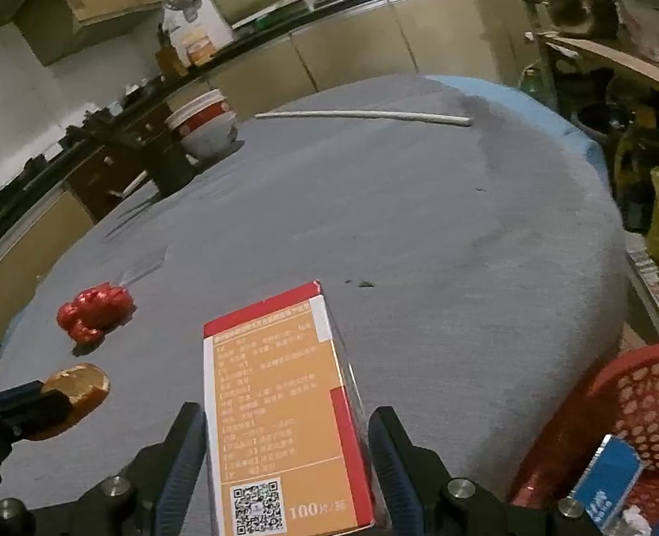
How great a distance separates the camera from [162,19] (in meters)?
1.774

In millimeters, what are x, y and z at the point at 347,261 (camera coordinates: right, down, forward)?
(13, -5, 285)

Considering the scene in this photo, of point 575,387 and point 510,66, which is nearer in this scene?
point 575,387

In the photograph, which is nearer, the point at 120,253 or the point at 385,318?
the point at 385,318

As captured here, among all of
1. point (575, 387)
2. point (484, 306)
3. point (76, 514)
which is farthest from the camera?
point (484, 306)

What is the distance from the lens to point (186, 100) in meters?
1.426

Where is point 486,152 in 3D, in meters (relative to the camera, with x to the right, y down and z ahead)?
(0.146, -0.108, 0.328)

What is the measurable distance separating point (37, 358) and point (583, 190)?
597 millimetres

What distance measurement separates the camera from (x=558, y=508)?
0.065m

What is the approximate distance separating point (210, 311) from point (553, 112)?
1.322ft

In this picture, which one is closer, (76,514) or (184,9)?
(76,514)

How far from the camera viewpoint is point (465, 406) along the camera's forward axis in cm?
16.3

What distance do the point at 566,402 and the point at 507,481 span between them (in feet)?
0.156

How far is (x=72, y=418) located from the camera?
0.548 feet

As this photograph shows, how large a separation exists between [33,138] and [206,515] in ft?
5.671

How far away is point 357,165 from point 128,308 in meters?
0.283

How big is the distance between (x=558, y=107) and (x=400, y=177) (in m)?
0.876

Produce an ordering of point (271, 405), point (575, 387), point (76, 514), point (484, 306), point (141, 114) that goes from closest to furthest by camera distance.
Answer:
1. point (76, 514)
2. point (271, 405)
3. point (575, 387)
4. point (484, 306)
5. point (141, 114)

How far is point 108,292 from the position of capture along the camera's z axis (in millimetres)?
351

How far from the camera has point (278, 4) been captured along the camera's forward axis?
175.6 cm

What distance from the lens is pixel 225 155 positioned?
0.657m

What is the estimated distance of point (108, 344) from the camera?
33.3 cm

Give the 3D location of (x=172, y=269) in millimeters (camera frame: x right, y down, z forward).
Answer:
(-168, 0, 395)
